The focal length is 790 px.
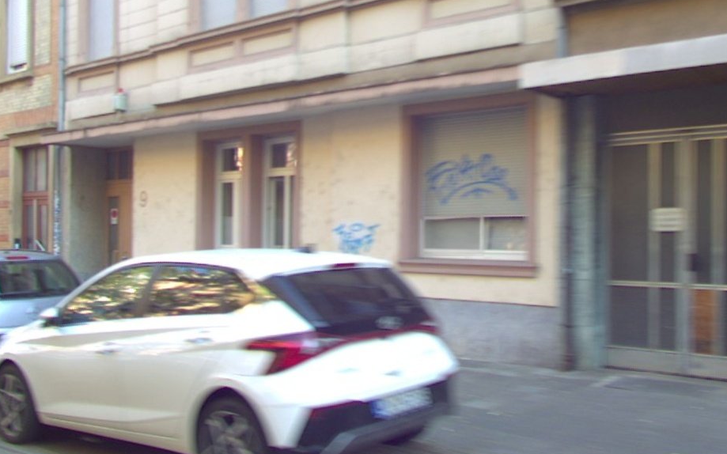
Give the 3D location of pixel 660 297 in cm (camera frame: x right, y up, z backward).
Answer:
(324, -74, -848)

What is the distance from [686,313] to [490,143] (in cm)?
308

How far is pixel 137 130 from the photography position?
1329cm

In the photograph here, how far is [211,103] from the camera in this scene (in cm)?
1296

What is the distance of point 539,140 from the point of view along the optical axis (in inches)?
356

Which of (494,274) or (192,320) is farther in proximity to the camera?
(494,274)

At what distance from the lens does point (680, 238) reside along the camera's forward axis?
836 centimetres

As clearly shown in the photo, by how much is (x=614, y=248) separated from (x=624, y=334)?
0.93 metres

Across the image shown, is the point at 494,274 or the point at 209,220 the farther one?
the point at 209,220

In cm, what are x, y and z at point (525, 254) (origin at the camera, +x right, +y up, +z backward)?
(198, -32, -954)

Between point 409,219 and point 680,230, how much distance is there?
3.43 m

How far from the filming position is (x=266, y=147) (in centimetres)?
1276

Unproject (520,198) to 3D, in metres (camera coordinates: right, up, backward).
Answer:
(1.91, 0.33, -9.52)

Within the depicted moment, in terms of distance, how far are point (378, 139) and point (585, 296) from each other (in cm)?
355

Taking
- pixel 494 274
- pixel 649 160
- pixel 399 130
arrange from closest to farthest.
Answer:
pixel 649 160 < pixel 494 274 < pixel 399 130

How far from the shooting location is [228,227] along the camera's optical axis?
537 inches

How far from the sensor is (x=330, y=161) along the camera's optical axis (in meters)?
11.4

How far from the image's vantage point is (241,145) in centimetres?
1262

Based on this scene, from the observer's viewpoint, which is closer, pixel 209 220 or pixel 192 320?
pixel 192 320

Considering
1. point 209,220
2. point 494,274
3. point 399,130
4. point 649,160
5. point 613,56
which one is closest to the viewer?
point 613,56

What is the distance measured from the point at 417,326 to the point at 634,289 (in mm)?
4410

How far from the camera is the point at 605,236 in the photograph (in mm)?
8867

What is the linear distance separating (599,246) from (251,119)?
5.61 meters
